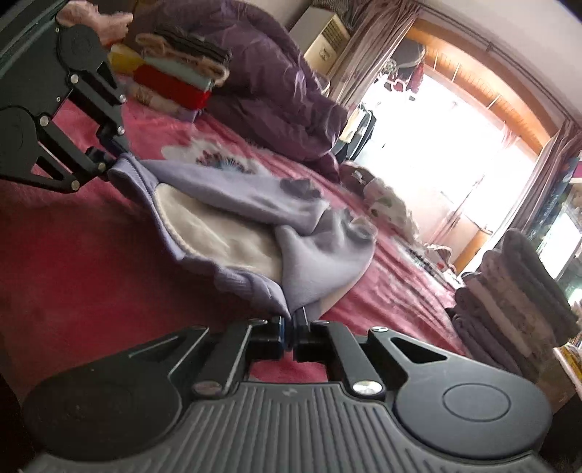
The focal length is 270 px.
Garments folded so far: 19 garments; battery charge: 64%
How far off is the purple duvet at (269, 84) from whoever took this picture? 773 millimeters
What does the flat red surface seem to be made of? It seems to be covered in red fabric.
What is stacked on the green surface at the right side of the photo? The surface is red, not green; folded cloths are stacked there.
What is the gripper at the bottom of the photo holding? It is gripping the edge of a piece of cloth that is pale on one side and grey-blue on the other.
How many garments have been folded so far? 19 garments
